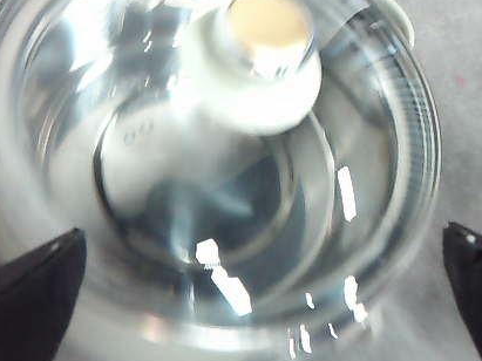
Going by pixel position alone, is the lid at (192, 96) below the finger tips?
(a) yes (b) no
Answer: b
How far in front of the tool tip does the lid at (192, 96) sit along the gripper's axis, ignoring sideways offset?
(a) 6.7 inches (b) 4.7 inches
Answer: b
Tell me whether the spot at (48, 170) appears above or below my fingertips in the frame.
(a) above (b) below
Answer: a
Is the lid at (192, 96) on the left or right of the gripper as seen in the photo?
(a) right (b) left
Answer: b
